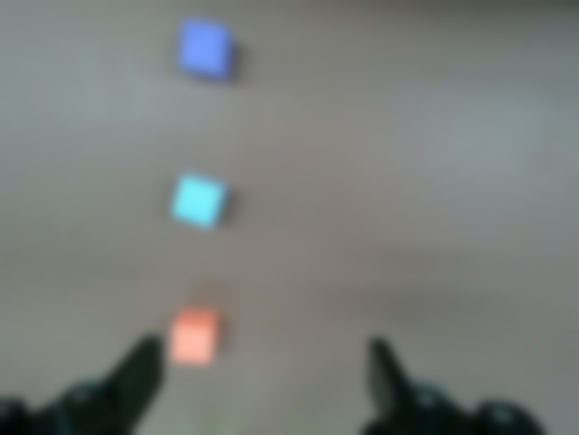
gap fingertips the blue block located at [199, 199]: 39.1 cm
